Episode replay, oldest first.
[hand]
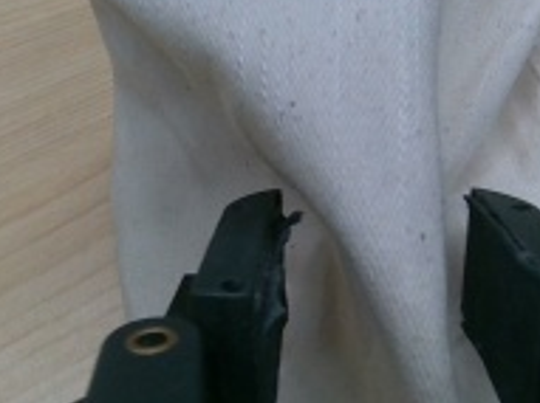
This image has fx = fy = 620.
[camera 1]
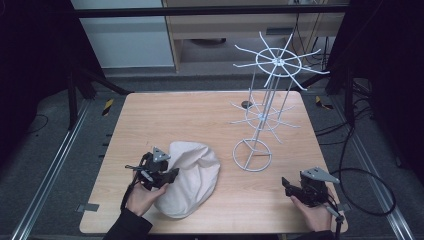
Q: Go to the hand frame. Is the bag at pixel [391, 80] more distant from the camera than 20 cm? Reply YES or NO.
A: NO
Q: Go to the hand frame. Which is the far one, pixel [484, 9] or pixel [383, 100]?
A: Pixel [484, 9] is further away.
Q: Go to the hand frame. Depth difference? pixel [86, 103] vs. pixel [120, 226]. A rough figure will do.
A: My estimate is 4 cm.
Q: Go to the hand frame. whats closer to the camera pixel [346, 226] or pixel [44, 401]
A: pixel [346, 226]
